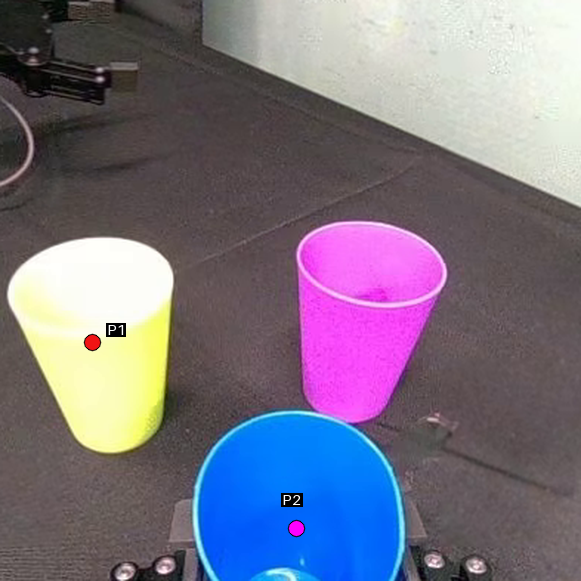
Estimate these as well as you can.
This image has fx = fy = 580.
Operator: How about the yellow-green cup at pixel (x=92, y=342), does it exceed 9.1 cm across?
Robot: No.
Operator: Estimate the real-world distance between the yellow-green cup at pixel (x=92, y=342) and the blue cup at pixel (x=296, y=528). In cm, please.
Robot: My estimate is 9.6 cm.
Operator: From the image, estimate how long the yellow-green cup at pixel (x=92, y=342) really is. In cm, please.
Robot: It's about 9.4 cm long.
